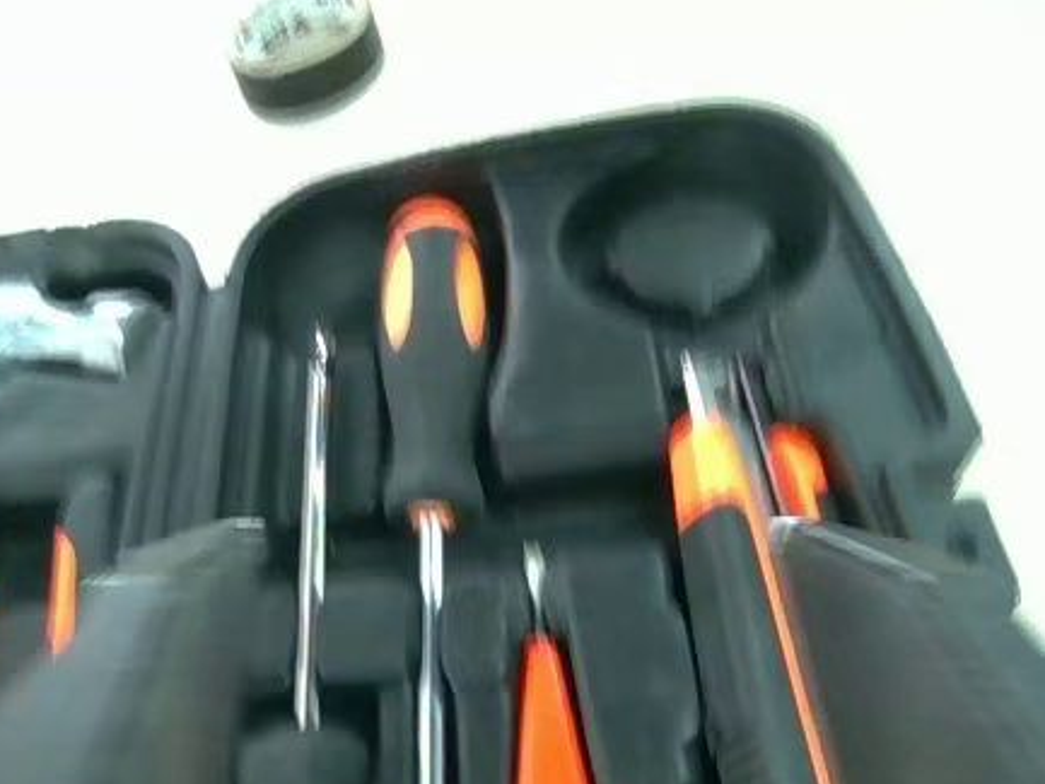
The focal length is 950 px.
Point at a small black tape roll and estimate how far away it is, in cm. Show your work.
Position in the image: (305, 47)
Edges: (237, 78), (374, 25)
Size in the image = √((374 - 237)² + (78 - 25)²) = 147 px
Real size ≈ 4.6 cm
Distance from the camera = focal length · real size / size in the image = 950 · 4.6 / 147 = 29.7 cm
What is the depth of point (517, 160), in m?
0.227
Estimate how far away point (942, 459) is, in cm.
16.1
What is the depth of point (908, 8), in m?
0.260
